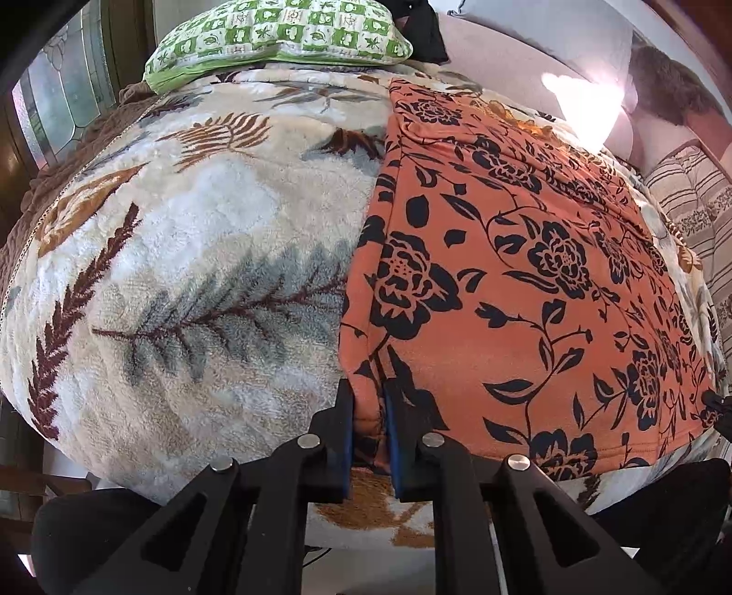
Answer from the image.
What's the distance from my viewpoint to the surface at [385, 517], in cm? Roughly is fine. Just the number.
12
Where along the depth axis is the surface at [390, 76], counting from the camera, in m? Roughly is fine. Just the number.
0.39
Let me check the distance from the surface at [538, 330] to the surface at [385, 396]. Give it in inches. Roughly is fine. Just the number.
4
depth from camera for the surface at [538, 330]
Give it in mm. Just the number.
150
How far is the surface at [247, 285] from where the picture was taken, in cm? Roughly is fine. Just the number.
14
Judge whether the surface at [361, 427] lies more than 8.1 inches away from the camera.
no
